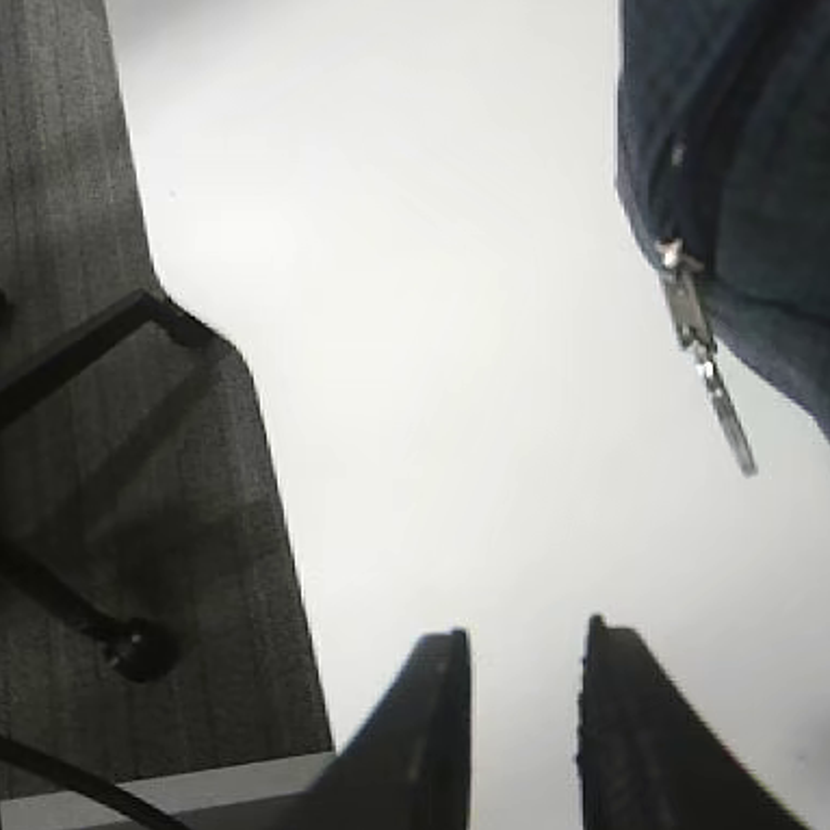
How far would the fingers have to move in a straight line to touch the zipper slider at (x=677, y=265)?
A: 4 centimeters B: 6 centimeters
B
